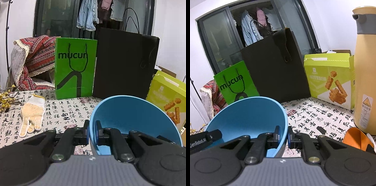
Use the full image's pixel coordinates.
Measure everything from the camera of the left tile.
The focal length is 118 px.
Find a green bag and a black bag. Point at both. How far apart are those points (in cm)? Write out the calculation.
Green bag: pixel (75, 67), depth ≈ 50.2 cm
Black bag: pixel (125, 64), depth ≈ 48.9 cm
Difference in the image plane ≈ 22.0 cm
Depth difference = 50.2 - 48.9 = 1.3 cm
Total distance = √(difference in the image plane² + depth difference²) = √(22.0² + 1.3²) = 22.0 cm
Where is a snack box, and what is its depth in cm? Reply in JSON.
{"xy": [170, 96], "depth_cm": 39.6}
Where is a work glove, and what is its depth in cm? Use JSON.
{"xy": [32, 113], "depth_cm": 39.8}
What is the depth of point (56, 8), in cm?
150.7
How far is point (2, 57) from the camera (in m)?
1.292
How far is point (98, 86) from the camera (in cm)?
57.1
